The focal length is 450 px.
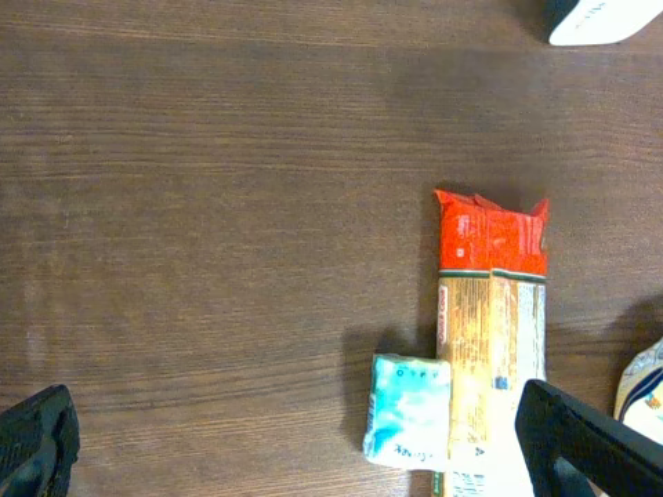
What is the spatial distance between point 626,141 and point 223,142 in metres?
0.364

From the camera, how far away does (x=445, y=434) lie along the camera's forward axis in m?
0.319

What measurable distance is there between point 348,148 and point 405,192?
2.28 inches

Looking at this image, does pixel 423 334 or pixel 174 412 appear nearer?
pixel 174 412

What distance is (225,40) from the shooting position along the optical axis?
1.133ft

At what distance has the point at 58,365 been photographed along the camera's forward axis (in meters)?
0.290

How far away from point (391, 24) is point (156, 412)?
358 mm

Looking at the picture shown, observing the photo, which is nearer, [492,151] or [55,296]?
[55,296]

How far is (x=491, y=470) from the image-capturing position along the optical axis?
0.322 m

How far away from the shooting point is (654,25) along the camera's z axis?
451 millimetres

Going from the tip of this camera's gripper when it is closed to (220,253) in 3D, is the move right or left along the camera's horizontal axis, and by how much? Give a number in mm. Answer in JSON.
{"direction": "left", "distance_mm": 74}

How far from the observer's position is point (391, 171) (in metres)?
0.367

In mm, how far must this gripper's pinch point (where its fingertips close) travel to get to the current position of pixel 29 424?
51

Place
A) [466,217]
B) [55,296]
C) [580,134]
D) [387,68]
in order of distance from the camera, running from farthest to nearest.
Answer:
[580,134], [387,68], [466,217], [55,296]

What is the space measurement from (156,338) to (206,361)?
0.038 meters

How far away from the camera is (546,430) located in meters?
0.084

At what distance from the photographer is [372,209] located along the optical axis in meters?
0.359

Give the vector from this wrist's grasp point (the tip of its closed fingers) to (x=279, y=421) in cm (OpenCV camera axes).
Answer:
(-3.0, 9.2, 22.7)

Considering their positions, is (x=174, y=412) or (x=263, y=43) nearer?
(x=174, y=412)

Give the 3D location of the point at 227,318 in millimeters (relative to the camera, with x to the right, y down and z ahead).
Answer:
(-76, 51, 321)

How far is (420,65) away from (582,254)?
0.704ft

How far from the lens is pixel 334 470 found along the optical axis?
328 mm

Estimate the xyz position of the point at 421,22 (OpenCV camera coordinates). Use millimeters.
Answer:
(77, -194, 389)

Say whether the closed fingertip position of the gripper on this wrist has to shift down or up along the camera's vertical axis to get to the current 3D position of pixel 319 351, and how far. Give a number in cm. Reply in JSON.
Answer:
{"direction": "down", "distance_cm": 4.3}

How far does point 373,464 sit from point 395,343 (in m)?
0.091

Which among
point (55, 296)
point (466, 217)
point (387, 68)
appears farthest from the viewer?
point (387, 68)

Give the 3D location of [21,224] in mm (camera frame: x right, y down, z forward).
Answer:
(-215, -17, 294)
